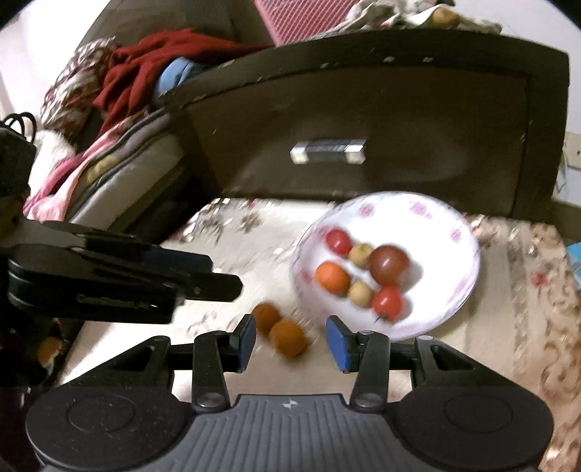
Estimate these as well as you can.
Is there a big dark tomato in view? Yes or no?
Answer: yes
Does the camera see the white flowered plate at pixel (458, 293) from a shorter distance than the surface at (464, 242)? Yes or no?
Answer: yes
